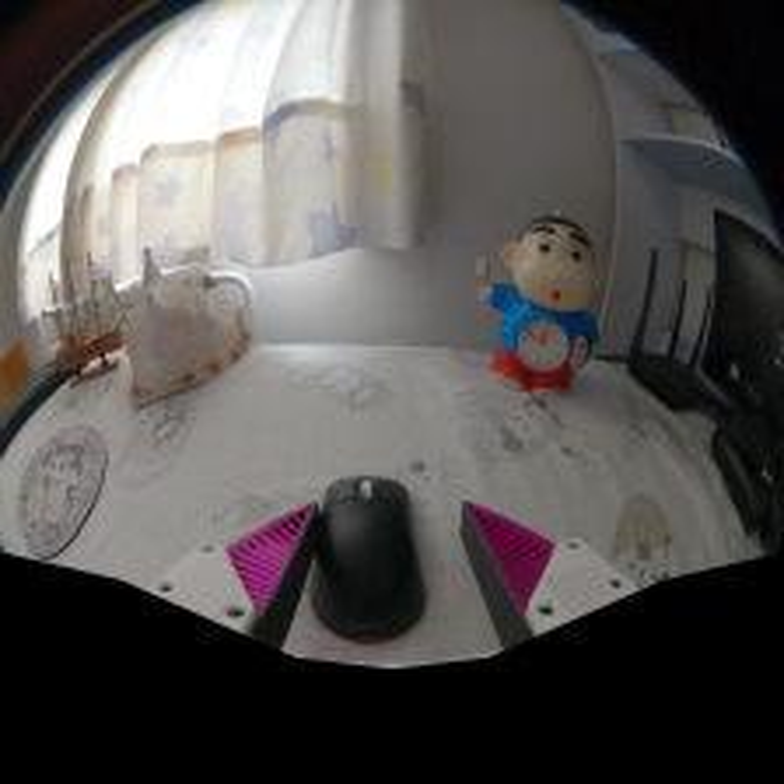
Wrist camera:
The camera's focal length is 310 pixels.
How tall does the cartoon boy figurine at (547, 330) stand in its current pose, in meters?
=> 0.203m
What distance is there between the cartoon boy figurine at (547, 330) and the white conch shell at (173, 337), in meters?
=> 0.445m
